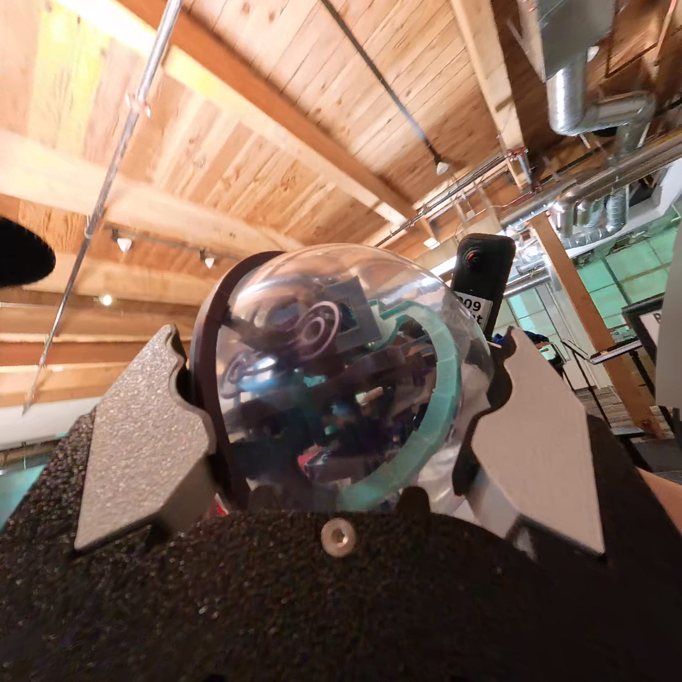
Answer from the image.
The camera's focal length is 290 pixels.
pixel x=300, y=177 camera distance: 9 ft
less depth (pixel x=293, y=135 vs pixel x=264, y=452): pixel x=264, y=452
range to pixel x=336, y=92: 7 ft
